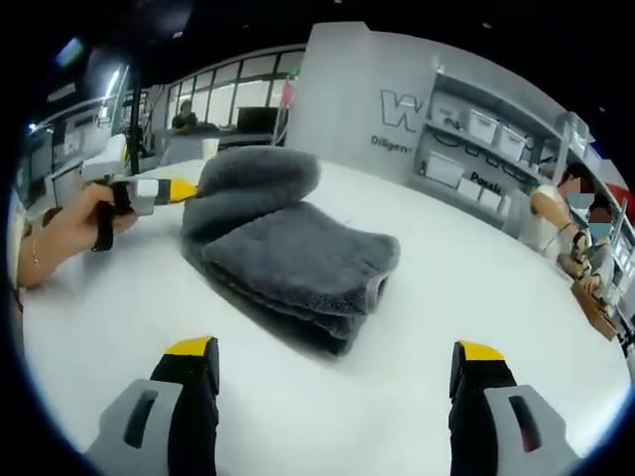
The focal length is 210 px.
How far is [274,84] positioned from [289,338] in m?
4.203

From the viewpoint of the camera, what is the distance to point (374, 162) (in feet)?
8.012

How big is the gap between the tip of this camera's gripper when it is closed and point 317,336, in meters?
0.053

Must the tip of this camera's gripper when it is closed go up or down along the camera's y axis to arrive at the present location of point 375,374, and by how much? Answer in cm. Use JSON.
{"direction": "down", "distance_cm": 4.7}

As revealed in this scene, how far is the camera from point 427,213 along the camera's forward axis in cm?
57.9

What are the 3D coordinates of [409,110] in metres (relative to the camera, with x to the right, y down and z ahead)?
(0.958, -1.614, 1.978)

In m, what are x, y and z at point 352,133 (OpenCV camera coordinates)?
(0.310, -1.438, 2.381)

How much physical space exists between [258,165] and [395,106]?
255.7 centimetres

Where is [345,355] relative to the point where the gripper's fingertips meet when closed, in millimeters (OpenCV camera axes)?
(3, 34, 29)

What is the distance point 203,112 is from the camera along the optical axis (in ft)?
12.315

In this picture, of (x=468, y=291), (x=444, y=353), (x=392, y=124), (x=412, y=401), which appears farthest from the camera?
(x=392, y=124)

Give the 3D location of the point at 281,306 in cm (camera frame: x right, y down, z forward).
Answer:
(-3.7, 4.8, 16.0)

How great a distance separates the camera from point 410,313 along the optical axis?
21.4cm

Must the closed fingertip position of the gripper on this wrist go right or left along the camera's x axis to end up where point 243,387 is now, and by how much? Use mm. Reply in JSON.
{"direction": "left", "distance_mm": 71}

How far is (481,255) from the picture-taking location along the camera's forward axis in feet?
1.355

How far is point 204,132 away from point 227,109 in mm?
2264

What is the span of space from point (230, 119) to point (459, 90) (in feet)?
13.891

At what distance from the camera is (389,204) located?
1.842 ft

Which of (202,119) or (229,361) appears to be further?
(202,119)

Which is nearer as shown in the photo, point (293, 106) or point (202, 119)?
point (293, 106)

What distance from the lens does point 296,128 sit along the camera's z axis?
2.578m

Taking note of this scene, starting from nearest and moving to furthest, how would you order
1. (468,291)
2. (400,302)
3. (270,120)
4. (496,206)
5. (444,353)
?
(444,353) → (400,302) → (468,291) → (496,206) → (270,120)

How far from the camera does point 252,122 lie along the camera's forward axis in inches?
124.25

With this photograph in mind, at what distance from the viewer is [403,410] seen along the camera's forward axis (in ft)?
0.383

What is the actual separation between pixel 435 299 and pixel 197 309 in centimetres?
27.1

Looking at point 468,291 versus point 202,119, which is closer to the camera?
point 468,291

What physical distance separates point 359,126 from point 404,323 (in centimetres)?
265.8
